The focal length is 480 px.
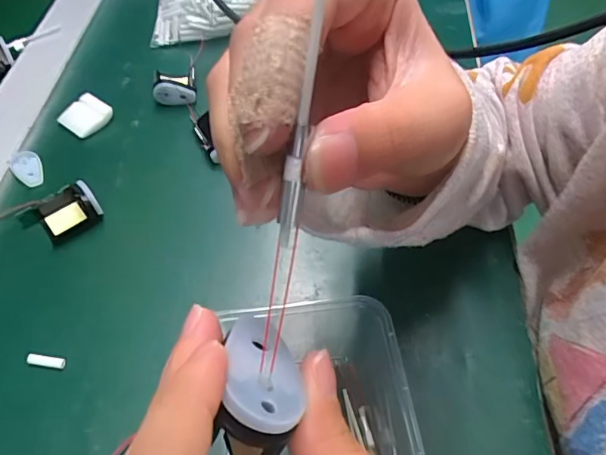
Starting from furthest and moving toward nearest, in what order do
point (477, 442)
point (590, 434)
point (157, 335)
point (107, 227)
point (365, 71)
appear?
1. point (107, 227)
2. point (157, 335)
3. point (477, 442)
4. point (590, 434)
5. point (365, 71)

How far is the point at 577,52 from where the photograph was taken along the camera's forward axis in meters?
0.26

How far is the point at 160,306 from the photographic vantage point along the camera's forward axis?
33.3 cm

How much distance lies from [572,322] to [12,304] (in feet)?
1.13

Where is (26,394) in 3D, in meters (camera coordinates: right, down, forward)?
(-0.167, 0.100, 0.291)

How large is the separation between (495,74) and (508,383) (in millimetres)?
195

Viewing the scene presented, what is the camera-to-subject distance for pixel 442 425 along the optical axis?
279 mm

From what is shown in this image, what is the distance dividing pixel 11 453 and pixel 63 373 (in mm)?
48

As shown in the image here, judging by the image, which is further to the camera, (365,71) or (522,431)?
(522,431)

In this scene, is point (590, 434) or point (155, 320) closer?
point (590, 434)

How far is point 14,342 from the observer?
0.30 meters

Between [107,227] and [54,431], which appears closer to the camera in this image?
[54,431]

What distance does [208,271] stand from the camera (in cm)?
35.2

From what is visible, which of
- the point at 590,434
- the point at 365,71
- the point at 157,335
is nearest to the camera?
the point at 365,71

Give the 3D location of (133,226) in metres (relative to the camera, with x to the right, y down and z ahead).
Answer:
(-0.129, -0.001, 0.366)

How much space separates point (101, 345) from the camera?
311 mm

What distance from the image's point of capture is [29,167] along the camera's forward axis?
0.39 meters

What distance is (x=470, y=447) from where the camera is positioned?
0.28 m

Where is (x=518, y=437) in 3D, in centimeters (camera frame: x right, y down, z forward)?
(12.5, 12.2, 28.0)

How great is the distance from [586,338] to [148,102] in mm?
386

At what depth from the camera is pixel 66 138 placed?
0.41 metres

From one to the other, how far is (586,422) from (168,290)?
26.4cm

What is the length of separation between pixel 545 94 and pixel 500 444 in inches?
7.95
